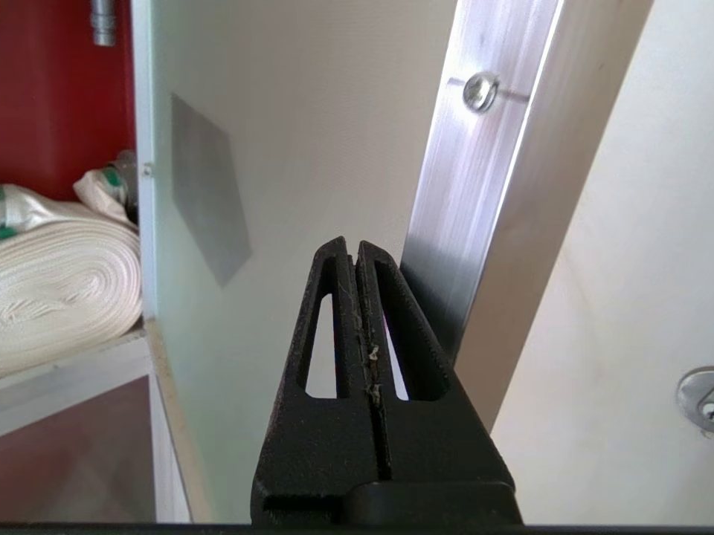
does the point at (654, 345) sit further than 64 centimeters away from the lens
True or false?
false

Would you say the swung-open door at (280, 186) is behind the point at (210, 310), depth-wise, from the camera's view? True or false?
false

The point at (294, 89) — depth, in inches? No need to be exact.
It's roughly 14 inches from the lens.

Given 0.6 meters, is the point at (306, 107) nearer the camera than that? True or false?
true

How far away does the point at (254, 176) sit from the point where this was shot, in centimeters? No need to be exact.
Estimated at 42 centimeters.

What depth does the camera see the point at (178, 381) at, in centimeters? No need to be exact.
Estimated at 63 centimeters.

